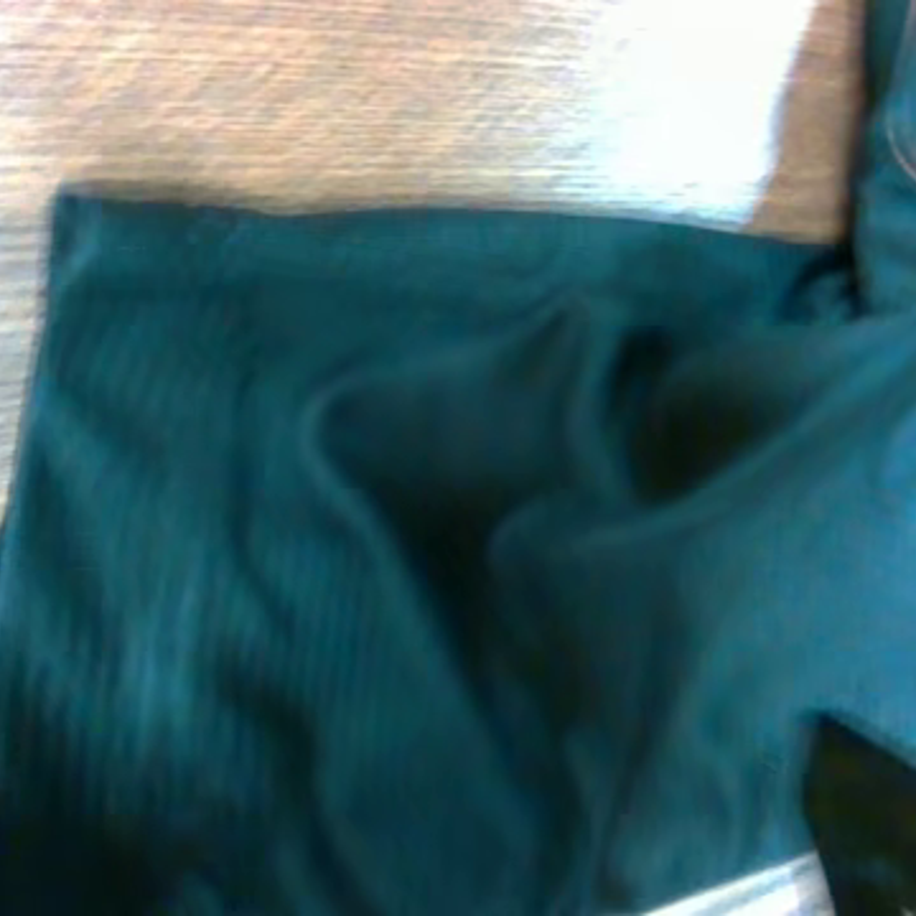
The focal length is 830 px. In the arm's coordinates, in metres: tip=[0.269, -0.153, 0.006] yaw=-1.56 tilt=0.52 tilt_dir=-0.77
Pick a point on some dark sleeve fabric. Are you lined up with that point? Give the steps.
Dark sleeve fabric: pixel (520, 497)
Where the gripper would land: (359, 682)
Error right in the image ≈ 0.025 m
Error up in the image ≈ 0.026 m
Image right, in the arm's axes = (cos(yaw), sin(yaw)) = (cos(-1.56), sin(-1.56)) = (0.011, -1.000)
Image up, in the arm's axes = (-sin(yaw), cos(yaw)) = (1.000, 0.011)
Move = error right × image right + error up × image up = 0.025 × (0.011, -1.000) + 0.026 × (1.000, 0.011) = (0.026, -0.025) m
Goal = tip + move = (0.269, -0.153) + (0.026, -0.025) = (0.295, -0.178) m
Distance to move = √(0.026² + (-0.025)²) = 0.036 m
Lined up (within 0.02 m)? 0.036 ≥ 0.02, so no
